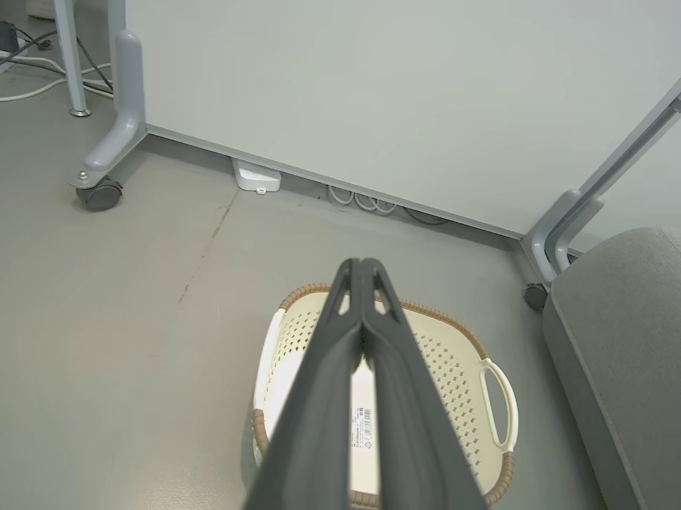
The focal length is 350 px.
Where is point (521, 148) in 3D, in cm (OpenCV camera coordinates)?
(38.2, -22.6, 69.0)

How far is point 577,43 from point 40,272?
3.051 feet

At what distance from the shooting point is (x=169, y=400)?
0.462 m

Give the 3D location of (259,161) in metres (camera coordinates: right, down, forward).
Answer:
(-0.171, -0.200, 0.752)

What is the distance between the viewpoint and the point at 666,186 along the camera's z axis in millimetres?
736

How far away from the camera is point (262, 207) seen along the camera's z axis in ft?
2.492

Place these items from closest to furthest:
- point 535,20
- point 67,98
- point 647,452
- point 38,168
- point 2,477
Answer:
point 2,477, point 647,452, point 535,20, point 38,168, point 67,98

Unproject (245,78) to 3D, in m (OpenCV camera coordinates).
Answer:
(-0.172, -0.321, 0.629)

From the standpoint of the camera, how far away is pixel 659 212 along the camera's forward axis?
790 mm

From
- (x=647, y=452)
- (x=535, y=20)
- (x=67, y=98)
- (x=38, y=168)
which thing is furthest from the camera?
(x=67, y=98)

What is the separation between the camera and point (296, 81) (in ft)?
2.052

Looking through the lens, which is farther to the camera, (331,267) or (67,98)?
(67,98)

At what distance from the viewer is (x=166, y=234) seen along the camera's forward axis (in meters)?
0.637

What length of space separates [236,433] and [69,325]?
0.885 feet

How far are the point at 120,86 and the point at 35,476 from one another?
1.968ft

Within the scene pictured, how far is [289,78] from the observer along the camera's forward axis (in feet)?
2.049

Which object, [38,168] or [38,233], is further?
[38,168]

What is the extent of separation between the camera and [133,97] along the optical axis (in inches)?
25.64

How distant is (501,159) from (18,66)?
116.3 cm

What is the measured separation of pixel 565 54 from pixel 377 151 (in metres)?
0.383

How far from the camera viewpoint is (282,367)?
1.675 ft

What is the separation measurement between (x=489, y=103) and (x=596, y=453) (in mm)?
623
